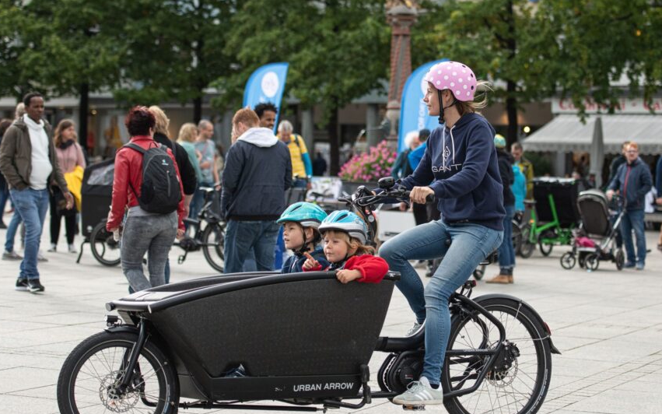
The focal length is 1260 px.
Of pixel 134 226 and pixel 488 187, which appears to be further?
pixel 134 226

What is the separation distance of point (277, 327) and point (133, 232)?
3.54 meters

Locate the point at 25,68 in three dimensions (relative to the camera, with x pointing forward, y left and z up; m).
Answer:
(43.42, 10.59, 4.78)

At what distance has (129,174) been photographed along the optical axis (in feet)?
29.6

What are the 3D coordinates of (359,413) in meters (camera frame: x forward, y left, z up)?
(7.05, -0.16, -1.15)

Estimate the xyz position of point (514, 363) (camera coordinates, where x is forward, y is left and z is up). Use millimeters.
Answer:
(6548, -953, -809)

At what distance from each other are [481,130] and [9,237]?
35.6ft

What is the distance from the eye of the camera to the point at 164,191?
8.91m

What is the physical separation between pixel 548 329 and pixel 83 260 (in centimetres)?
1093

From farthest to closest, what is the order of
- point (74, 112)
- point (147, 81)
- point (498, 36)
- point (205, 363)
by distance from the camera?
point (74, 112) > point (147, 81) > point (498, 36) > point (205, 363)

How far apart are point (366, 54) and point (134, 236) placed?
3066cm

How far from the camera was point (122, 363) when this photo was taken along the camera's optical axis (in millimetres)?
5616

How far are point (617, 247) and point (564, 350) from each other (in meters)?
10.5

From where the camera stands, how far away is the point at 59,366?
812cm

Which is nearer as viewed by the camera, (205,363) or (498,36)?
(205,363)

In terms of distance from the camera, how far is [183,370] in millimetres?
5704

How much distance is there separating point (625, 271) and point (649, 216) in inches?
473

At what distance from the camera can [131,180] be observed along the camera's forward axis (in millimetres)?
9036

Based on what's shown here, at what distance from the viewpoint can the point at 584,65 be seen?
33.6 m

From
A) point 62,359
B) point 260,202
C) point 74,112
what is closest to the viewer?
point 62,359

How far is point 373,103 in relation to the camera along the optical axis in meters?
49.4

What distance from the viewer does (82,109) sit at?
151 ft

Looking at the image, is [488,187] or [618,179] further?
[618,179]
